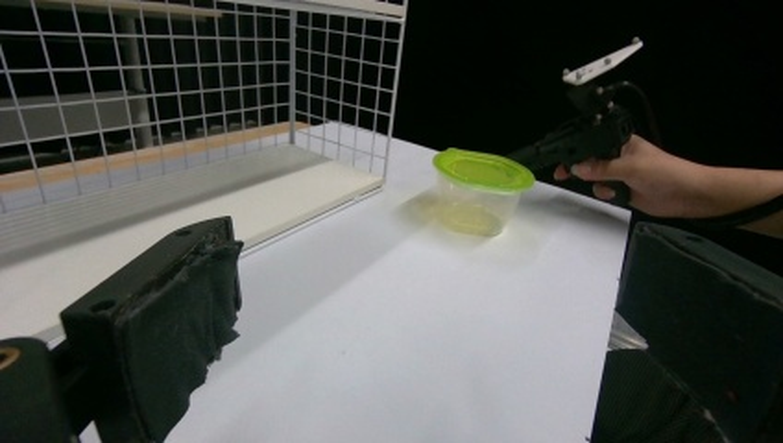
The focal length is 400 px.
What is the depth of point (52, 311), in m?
0.231
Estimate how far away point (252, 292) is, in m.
0.291
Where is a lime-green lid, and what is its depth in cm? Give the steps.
Position in the image: (484, 170)
Opposite edges: (432, 162), (534, 180)
Span in the image = sqrt((534 - 432)^2 + (180 - 162)^2) = 104 px
Actual span: about 10.5 cm
Distance = focal length * actual span / span in the image = 400 * 10.5 / 104 = 40.4 cm
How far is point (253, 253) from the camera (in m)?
0.335
